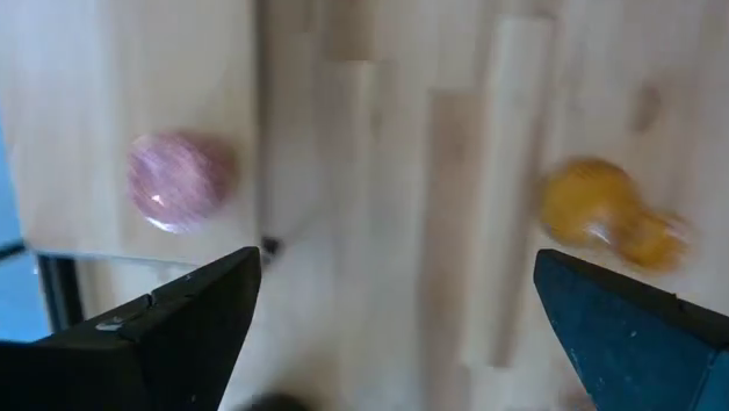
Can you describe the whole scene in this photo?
Two dark gripper fingers reach in from the lower corners over a pale wooden surface. A shiny pinkish object sits on a light wooden board or box at the left, and a shiny amber object with two rounded parts lies at the right. A patch of blue shows at the left edge.
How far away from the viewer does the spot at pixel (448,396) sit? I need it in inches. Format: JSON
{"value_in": 13.4}
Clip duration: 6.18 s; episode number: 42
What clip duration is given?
6.18 s
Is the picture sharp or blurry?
Blurry, especially the background
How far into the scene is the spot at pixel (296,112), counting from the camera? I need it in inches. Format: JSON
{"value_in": 11.6}
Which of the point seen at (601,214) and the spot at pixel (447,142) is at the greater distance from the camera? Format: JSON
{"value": "spot at pixel (447,142)"}
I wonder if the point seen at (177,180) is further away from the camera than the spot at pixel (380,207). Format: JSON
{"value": false}
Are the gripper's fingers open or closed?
Open
